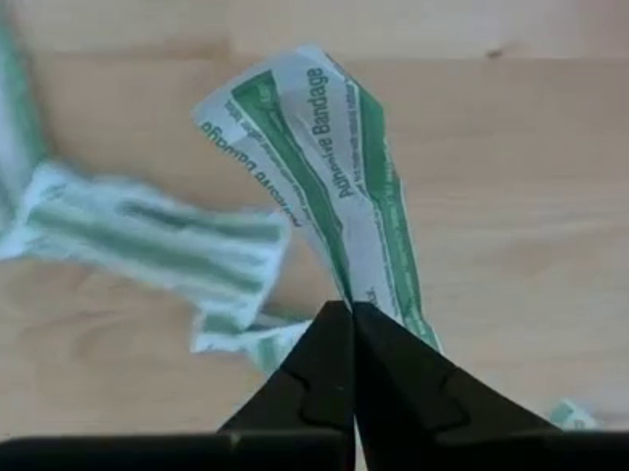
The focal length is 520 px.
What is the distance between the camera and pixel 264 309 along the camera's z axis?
206 millimetres

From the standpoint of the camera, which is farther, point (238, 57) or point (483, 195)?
point (483, 195)

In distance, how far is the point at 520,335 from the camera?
9.88 inches

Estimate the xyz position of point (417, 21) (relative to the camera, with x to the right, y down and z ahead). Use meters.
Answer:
(0.034, -0.071, 0.172)

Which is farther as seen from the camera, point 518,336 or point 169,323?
point 518,336

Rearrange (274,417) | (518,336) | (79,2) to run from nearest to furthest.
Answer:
(274,417) → (79,2) → (518,336)

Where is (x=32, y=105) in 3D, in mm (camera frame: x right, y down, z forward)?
(-87, -40, 156)

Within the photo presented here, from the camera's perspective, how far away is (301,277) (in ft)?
0.681

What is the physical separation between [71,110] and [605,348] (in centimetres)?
26.7

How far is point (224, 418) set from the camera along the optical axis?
23.2cm

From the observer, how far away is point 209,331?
0.651 feet

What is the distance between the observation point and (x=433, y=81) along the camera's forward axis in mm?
183

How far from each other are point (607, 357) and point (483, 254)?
0.108m

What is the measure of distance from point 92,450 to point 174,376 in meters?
0.192

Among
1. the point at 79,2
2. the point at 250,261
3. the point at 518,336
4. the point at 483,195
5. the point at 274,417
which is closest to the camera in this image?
the point at 274,417

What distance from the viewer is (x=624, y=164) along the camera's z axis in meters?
0.219

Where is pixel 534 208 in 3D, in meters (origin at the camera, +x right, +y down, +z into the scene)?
(0.091, -0.011, 0.218)

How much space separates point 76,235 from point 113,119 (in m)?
0.040

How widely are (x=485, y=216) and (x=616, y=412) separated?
0.166m

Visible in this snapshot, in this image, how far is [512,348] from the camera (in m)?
0.254

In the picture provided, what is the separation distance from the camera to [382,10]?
0.552 feet

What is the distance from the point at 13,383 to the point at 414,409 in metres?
0.192

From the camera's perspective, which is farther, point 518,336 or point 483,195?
point 518,336
